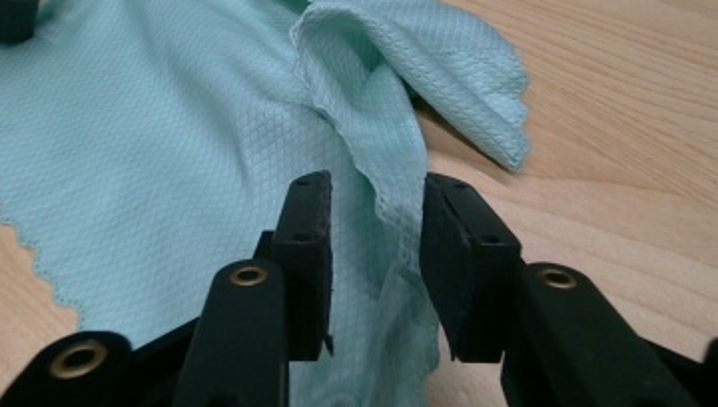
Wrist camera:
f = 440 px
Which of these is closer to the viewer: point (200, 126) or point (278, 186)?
point (278, 186)
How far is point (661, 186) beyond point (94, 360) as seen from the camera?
~9.3 centimetres
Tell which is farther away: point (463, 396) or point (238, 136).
point (238, 136)
